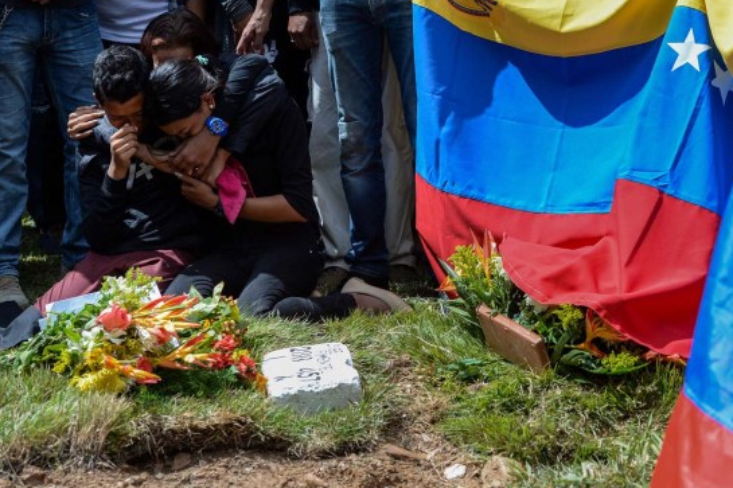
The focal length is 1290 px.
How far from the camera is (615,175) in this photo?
447cm

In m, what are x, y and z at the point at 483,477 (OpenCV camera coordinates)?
(0.35, 0.71, 3.89)

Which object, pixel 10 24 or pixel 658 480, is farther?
pixel 10 24

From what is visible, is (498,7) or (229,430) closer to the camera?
(229,430)

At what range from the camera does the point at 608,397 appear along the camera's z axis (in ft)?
13.5

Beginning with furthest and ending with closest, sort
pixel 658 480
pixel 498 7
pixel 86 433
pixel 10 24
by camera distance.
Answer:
pixel 10 24 → pixel 498 7 → pixel 86 433 → pixel 658 480

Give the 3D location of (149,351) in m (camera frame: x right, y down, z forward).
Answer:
(-0.69, 0.34, 4.13)

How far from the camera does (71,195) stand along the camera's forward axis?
19.9 ft

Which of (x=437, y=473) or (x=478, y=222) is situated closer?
(x=437, y=473)

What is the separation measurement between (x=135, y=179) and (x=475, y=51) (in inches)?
57.9

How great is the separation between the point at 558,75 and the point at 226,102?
1.38m

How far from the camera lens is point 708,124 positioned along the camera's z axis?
4.11 metres

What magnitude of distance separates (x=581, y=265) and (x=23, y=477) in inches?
76.2

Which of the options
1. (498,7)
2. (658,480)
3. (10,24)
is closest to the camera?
(658,480)

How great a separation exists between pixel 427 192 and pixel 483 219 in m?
0.33

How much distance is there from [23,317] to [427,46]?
1850 millimetres

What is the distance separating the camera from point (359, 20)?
5478mm

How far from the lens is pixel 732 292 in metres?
3.03

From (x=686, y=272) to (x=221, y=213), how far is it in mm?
1962

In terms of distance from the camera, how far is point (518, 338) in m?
4.28

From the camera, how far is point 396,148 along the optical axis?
5927 millimetres

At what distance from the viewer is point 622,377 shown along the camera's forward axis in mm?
4182

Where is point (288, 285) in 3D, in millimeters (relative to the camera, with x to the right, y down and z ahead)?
(-315, 168, 5206)
